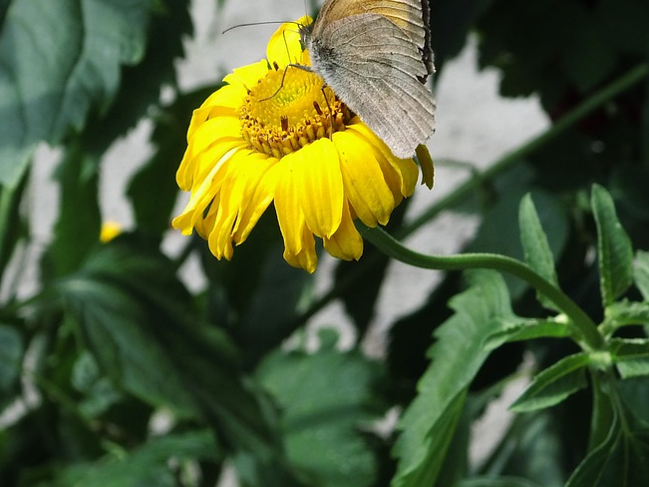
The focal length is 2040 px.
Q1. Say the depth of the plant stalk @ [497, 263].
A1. 27.1 cm

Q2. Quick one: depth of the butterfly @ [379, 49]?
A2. 27.6 cm

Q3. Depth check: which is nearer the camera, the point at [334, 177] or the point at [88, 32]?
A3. the point at [334, 177]

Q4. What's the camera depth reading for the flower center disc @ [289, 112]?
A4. 27.6 cm

